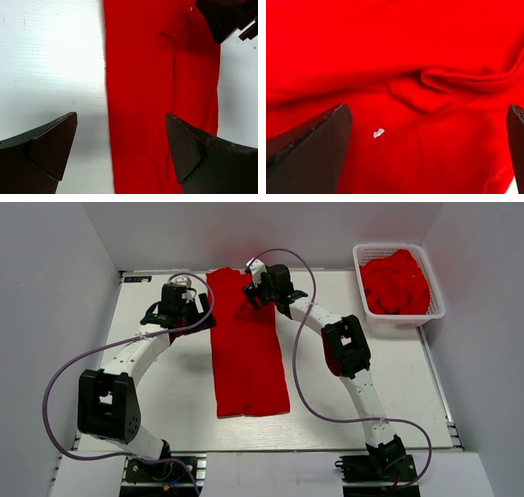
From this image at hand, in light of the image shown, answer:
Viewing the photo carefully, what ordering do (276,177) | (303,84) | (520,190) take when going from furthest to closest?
1. (303,84)
2. (520,190)
3. (276,177)

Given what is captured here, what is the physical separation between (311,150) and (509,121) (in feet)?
0.275

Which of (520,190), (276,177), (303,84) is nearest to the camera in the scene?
(276,177)

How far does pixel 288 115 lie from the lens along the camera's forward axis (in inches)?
7.13

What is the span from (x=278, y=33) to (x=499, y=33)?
126 mm

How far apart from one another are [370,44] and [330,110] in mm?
61

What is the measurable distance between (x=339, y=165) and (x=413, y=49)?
80mm

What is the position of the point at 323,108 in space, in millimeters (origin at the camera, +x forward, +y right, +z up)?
(184, -38, -6)

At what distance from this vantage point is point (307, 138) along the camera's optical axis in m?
0.108

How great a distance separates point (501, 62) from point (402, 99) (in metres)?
0.062

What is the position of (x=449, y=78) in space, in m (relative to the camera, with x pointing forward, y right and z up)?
(0.185, 0.031, 0.010)

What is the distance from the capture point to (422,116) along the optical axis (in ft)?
0.619

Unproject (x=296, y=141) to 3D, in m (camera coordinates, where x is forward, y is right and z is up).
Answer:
(0.105, -0.029, -0.013)

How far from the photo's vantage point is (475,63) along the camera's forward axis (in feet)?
0.615

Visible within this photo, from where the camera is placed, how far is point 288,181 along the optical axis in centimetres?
9.6

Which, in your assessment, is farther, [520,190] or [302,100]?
[302,100]

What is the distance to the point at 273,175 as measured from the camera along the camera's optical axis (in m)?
0.088

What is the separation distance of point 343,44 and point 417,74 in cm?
4.5

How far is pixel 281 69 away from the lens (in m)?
0.179

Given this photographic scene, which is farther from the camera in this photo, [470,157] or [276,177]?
[470,157]

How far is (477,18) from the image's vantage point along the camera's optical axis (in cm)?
19.5

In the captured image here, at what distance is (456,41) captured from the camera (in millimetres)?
191

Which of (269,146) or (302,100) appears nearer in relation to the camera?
(269,146)
